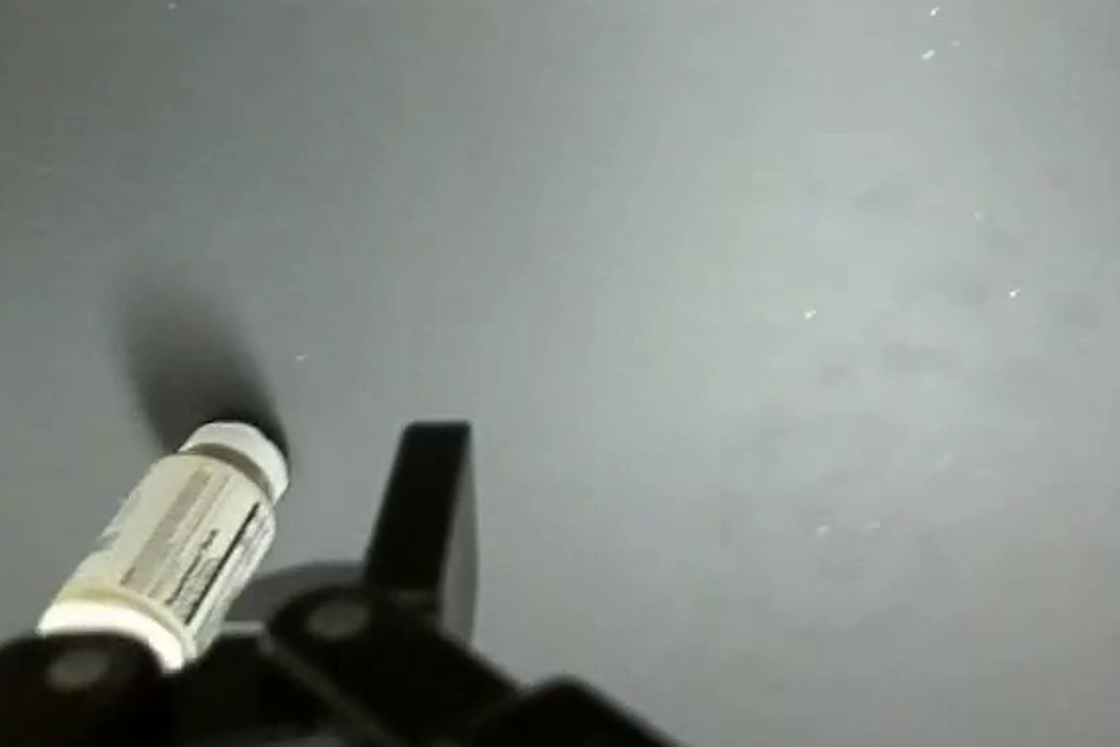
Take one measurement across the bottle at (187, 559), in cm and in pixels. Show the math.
True size ≈ 4.9 cm
Edge pixels: (117, 508), (236, 594)
Size in pixels = √((236 − 117)² + (594 − 508)²) = 147 px
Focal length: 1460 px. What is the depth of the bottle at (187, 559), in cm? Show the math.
Distance = focal length × true size ÷ size in pixels = 1460 × 4.9 ÷ 147 = 48.7 cm
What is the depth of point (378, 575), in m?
0.124
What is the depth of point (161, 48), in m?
0.472
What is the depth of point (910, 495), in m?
0.514
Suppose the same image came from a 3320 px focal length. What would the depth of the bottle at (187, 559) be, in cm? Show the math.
Distance = focal length × true size ÷ size in pixels = 3320 × 4.9 ÷ 147 = 110.7 cm
